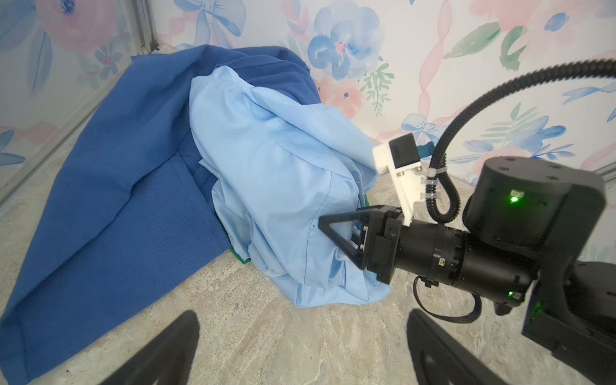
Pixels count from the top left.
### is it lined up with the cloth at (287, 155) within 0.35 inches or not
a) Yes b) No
b

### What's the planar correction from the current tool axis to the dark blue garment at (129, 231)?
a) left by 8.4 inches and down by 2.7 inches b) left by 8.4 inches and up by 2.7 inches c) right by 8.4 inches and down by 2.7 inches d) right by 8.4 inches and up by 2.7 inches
a

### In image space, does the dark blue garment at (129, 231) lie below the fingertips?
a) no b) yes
a

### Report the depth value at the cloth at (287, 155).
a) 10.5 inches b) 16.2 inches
a

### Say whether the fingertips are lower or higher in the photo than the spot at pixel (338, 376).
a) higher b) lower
a

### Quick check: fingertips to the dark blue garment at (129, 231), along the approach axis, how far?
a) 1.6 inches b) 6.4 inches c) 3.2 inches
b

